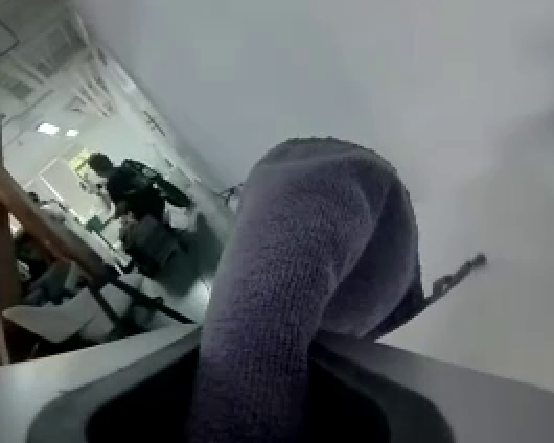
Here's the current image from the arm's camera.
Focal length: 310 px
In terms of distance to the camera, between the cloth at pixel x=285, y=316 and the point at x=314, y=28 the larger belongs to the point at x=314, y=28.
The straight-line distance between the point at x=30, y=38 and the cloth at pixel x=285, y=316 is 371.0 cm.
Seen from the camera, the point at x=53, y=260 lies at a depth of 215.6 cm.
